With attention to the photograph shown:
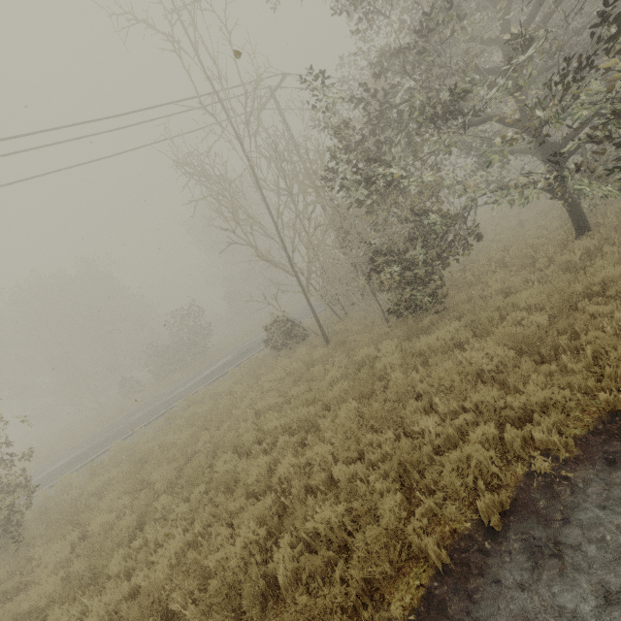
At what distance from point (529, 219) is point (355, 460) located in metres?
16.3

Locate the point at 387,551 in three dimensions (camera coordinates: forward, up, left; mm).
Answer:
(3615, -2807, -898)

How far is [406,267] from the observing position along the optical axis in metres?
9.24

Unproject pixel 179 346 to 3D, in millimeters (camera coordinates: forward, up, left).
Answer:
(28953, -3393, 12260)

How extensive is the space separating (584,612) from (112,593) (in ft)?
21.9

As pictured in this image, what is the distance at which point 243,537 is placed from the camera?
479cm

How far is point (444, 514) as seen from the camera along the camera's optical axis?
160 inches

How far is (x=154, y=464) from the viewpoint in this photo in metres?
10.0

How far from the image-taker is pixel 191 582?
177 inches

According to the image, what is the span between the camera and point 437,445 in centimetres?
511

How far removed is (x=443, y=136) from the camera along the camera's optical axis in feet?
27.5

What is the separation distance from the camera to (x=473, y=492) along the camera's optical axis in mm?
4062

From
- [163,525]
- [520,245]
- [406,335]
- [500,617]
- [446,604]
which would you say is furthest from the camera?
[520,245]

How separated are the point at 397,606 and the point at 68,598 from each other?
20.9 feet

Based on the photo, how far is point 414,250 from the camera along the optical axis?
9.91 metres

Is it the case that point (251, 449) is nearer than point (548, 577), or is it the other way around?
point (548, 577)

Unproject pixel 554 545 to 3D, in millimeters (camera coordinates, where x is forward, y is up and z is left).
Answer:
(3252, -2464, -2556)

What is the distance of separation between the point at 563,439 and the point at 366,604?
10.6 feet

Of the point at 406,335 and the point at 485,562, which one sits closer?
the point at 485,562

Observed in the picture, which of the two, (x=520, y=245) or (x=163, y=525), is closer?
(x=163, y=525)

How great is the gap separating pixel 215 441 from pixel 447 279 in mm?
10265

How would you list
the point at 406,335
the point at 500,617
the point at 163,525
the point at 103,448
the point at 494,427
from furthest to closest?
1. the point at 103,448
2. the point at 406,335
3. the point at 163,525
4. the point at 494,427
5. the point at 500,617
